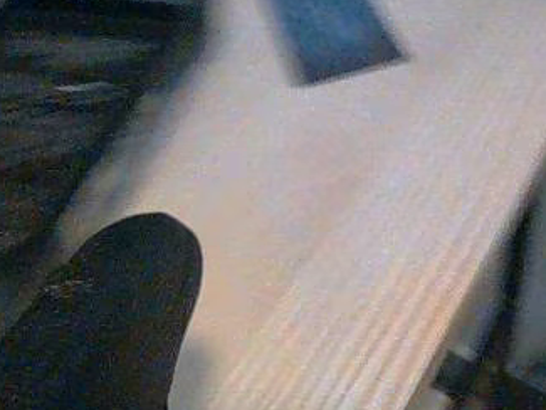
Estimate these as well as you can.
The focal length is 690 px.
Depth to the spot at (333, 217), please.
20.0 cm.
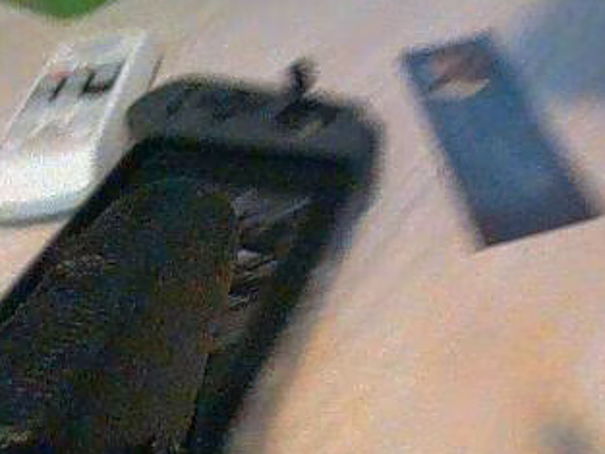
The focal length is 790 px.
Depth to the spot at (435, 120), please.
32.5 cm.
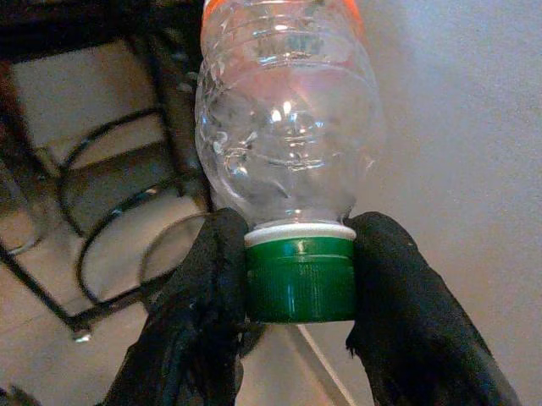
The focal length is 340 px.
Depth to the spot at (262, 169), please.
9.1 cm.
